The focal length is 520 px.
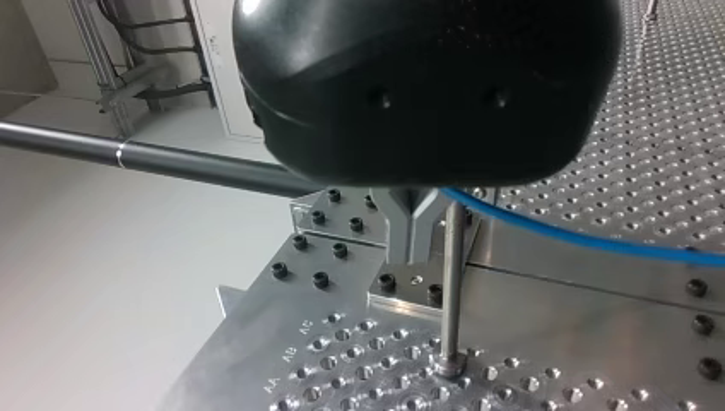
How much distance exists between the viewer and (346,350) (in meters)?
0.28

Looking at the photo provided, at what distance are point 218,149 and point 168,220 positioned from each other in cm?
40.6

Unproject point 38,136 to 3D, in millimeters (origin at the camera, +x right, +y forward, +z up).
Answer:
(-367, 583, 90)

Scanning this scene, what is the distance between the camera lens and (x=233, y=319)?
12.03 inches

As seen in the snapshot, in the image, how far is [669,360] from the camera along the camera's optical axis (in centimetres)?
26.3

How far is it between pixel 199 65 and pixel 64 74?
838mm

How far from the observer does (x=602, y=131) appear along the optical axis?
18.30 inches

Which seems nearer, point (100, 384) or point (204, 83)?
point (100, 384)

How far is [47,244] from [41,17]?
130.9 centimetres

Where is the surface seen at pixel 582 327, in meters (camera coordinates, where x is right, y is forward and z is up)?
(0.117, 0.284, -0.060)

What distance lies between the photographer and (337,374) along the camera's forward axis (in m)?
0.27

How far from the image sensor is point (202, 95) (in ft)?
7.11

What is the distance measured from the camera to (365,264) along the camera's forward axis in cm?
33.7

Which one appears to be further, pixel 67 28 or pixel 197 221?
pixel 67 28

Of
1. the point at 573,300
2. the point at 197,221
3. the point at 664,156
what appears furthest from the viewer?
the point at 197,221

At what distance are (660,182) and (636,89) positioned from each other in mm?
175

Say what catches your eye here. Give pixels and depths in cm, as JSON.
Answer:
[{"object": "post", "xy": [452, 290], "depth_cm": 23.6}]

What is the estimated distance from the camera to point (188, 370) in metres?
0.28
